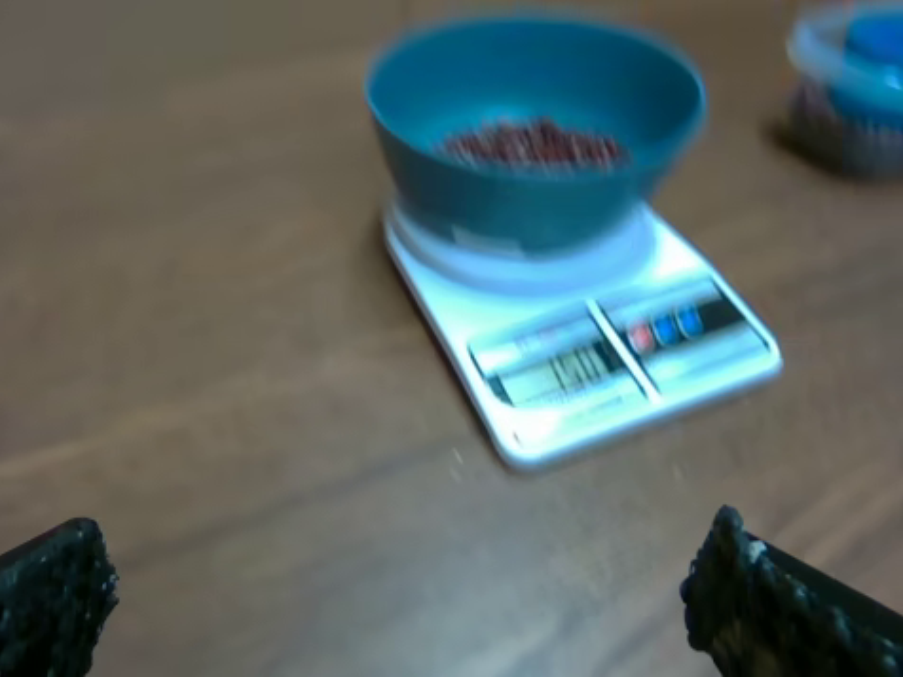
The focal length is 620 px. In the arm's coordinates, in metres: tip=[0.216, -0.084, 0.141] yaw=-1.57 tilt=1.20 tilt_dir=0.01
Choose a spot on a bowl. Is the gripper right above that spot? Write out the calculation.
Bowl: at (534, 184)
Spot straight below the gripper: below the image
Gap right in the image: about 0.051 m
Gap up in the image: about 0.183 m
Image right, in the arm's axes = (cos(yaw), sin(yaw)) = (cos(-1.57), sin(-1.57)) = (0.001, -1.000)
Image up, in the arm's axes = (-sin(yaw), cos(yaw)) = (1.000, 0.001)
Move = gap right * image right + gap up * image up = 0.051 * (0.001, -1.000) + 0.183 * (1.000, 0.001) = (0.183, -0.051) m
New position = tip + move = (0.216, -0.084) + (0.183, -0.051) = (0.399, -0.135) m
Length of the move = sqrt(0.183^2 + (-0.051)^2) = 0.190 m
Lined up (within 0.02 m)? 0.190 >= 0.02, so no
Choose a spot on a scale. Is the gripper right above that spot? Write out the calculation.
Scale: at (619, 355)
Spot straight below the gripper: below the image
Gap right in the image: about 0.100 m
Gap up in the image: about 0.158 m
Image right, in the arm's axes = (cos(yaw), sin(yaw)) = (cos(-1.57), sin(-1.57)) = (0.001, -1.000)
Image up, in the arm's axes = (-sin(yaw), cos(yaw)) = (1.000, 0.001)
Move = gap right * image right + gap up * image up = 0.100 * (0.001, -1.000) + 0.158 * (1.000, 0.001) = (0.158, -0.100) m
New position = tip + move = (0.216, -0.084) + (0.158, -0.100) = (0.374, -0.184) m
Length of the move = sqrt(0.158^2 + (-0.100)^2) = 0.187 m
Lined up (within 0.02 m)? 0.187 >= 0.02, so no
